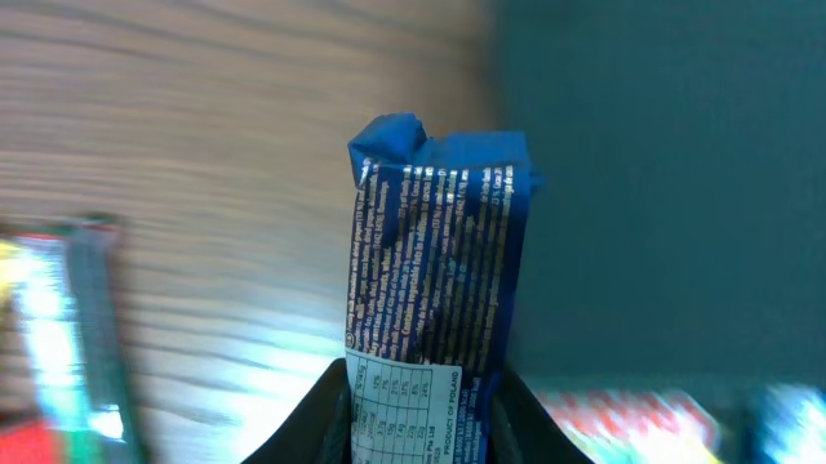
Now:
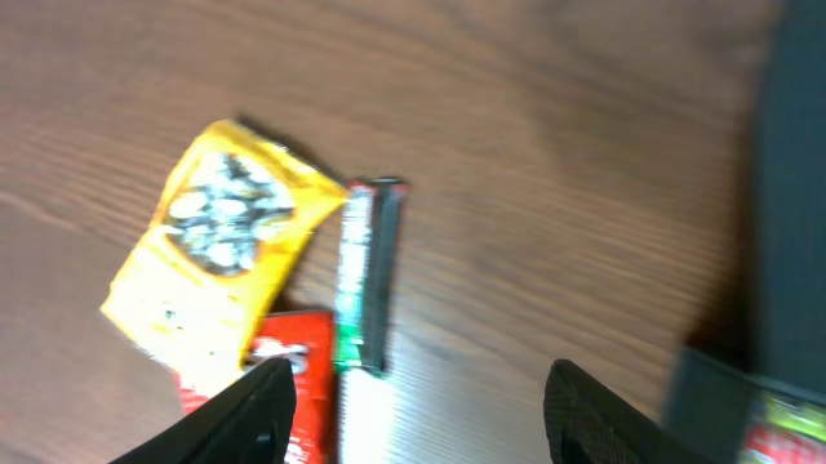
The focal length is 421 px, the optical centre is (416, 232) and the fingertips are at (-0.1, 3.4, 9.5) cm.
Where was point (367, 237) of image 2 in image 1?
[70, 310]
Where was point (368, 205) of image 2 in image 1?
[62, 266]
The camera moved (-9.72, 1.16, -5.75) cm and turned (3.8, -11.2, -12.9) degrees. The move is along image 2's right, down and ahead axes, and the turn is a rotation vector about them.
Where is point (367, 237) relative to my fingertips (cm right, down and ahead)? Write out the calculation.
Same point in image 1: (70, 310)
Lens distortion: small
Corrected for the turn = (70, 310) rotated by (-3.8, 11.2, 12.9) degrees = (178, 266)
Parallax in x = 178 − 367 = -189 px
Pixels from centre = 178 − 416 = -238 px
Depth = (focal length × move right − pixels from centre × move ahead) ÷ parallax = (421 × (-9.72) − (-238) × (-5.75)) ÷ (-189) = (-4092.12 − 1368.5) ÷ (-189) = -5460.62 ÷ (-189) = 28.9 cm
Right of the camera = (x − centre x) × depth ÷ focal length = (367 − 416) × 28.9 ÷ 421 = -3.4 cm
Down from the camera = (y − centre y) × depth ÷ focal length = (237 − 232) × 28.9 ÷ 421 = 0.3 cm
From the fingertips = (right, down, depth) − fingertips = (-3.4, 0.3, 28.9) − (-0.1, 3.4, 9.5) = (-3.3, -3.1, 19.4) cm
Between the fingers? no
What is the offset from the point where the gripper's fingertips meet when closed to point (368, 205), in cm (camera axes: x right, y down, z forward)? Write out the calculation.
Same point in image 1: (62, 266)
Lens distortion: small
Corrected for the turn = (62, 266) rotated by (-3.8, 11.2, 12.9) degrees = (181, 226)
Parallax in x = 181 − 368 = -187 px
Pixels from centre = 181 − 416 = -235 px
Depth = (focal length × move right − pixels from centre × move ahead) ÷ parallax = (421 × (-9.72) − (-235) × (-5.75)) ÷ (-187) = (-4092.12 − 1351.25) ÷ (-187) = -5443.37 ÷ (-187) = 29.1 cm
Right of the camera = (x − centre x) × depth ÷ focal length = (368 − 416) × 29.1 ÷ 421 = -3.3 cm
Down from the camera = (y − centre y) × depth ÷ focal length = (205 − 232) × 29.1 ÷ 421 = -1.9 cm
From the fingertips = (right, down, depth) − fingertips = (-3.3, -1.9, 29.1) − (-0.1, 3.4, 9.5) = (-3.2, -5.3, 19.6) cm
Between the fingers? no
